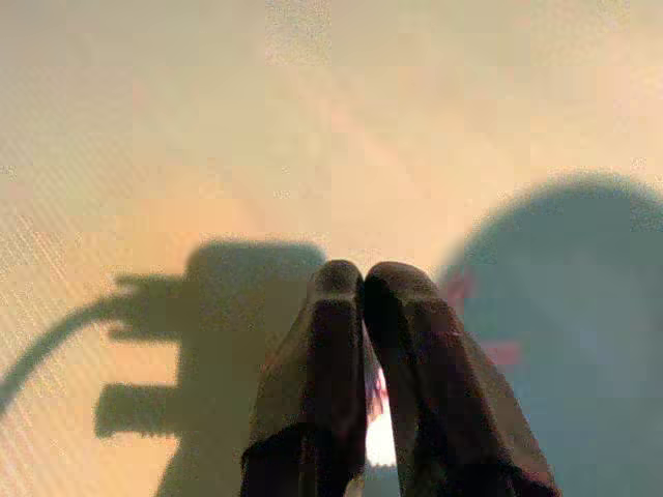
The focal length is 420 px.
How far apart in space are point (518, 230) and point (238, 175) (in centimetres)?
10.6

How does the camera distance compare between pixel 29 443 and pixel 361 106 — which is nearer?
pixel 29 443

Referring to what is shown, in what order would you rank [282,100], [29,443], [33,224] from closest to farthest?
[29,443]
[33,224]
[282,100]

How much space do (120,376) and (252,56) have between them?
0.470ft

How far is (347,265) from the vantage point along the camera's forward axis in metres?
0.099

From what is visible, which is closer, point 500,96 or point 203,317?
point 203,317

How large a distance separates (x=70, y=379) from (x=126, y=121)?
0.331 feet

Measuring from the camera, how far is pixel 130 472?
0.110m

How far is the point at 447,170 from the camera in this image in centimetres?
16.3

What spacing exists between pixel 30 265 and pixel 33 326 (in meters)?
0.022

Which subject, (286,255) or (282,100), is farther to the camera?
(282,100)

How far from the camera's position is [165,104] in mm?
172

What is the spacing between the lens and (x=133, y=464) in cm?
11.1

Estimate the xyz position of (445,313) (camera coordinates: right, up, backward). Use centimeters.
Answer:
(2.0, -1.1, -7.4)

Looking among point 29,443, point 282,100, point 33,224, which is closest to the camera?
point 29,443

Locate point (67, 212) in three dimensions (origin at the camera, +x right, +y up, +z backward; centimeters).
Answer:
(-9.3, 1.4, -14.6)

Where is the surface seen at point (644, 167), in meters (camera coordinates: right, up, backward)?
(0.128, 0.035, -0.170)

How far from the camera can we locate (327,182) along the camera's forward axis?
6.22 inches

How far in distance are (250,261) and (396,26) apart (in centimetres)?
14.1

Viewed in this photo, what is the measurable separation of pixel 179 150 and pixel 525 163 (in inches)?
5.39

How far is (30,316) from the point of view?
128mm

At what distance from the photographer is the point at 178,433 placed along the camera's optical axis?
117 millimetres

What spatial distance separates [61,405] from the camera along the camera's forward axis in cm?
11.7
